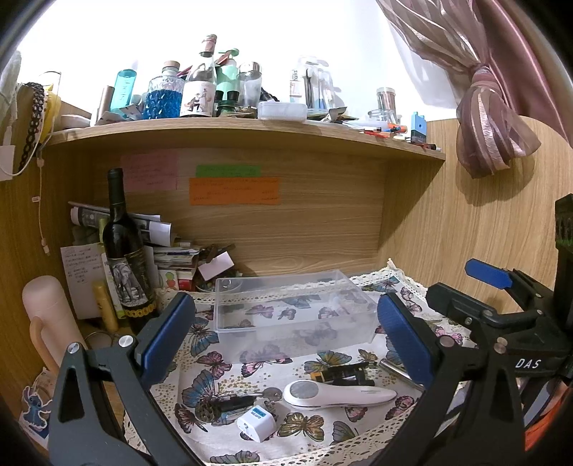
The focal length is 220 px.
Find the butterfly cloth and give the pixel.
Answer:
(322,430)

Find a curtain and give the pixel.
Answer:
[491,108]

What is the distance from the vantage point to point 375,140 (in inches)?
12.49

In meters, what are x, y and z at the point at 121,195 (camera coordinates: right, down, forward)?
(-0.257, -0.056, 0.270)

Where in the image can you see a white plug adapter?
(256, 425)

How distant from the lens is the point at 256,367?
0.283 m

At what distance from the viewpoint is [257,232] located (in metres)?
0.528

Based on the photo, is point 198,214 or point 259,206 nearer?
point 198,214

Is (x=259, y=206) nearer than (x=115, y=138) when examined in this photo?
No

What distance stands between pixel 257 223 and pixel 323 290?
22.5 centimetres

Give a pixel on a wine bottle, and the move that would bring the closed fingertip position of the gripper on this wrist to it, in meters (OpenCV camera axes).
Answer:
(125, 258), offset (-0.246, 0.006, 0.140)

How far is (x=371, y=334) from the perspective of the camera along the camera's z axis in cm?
33.5

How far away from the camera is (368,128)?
1.112 feet

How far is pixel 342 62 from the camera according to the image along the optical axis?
1.607 feet

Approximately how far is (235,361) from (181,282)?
193 mm

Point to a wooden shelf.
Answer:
[251, 133]

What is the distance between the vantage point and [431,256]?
439mm

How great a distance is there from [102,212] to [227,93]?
0.303 m

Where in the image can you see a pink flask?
(50, 323)

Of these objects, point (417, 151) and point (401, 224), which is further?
point (401, 224)

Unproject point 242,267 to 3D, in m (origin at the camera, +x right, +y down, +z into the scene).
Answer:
(-0.110, 0.090, 0.538)

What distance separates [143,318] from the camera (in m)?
0.300

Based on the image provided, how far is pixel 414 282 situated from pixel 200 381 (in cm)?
51.1
